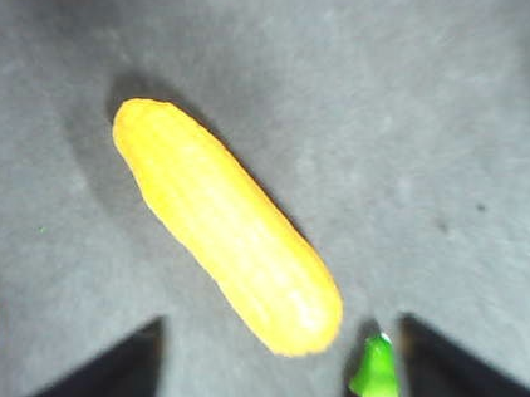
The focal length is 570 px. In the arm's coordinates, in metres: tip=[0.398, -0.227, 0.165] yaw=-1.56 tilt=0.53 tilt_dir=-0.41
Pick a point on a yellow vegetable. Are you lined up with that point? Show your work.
Yellow vegetable: pixel (271, 277)
Where the gripper would land: (213, 311)
Error right in the image ≈ 0.019 m
Error up in the image ≈ 0.016 m
Image right, in the arm's axes = (cos(yaw), sin(yaw)) = (cos(-1.56), sin(-1.56)) = (0.011, -1.000)
Image up, in the arm's axes = (-sin(yaw), cos(yaw)) = (1.000, 0.011)
Move = error right × image right + error up × image up = 0.019 × (0.011, -1.000) + 0.016 × (1.000, 0.011) = (0.016, -0.019) m
New position = tip + move = (0.398, -0.227) + (0.016, -0.019) = (0.414, -0.246) m
Distance to move = √(0.016² + (-0.019)²) = 0.025 m
Lined up (within 0.02 m)? 0.025 ≥ 0.02, so no
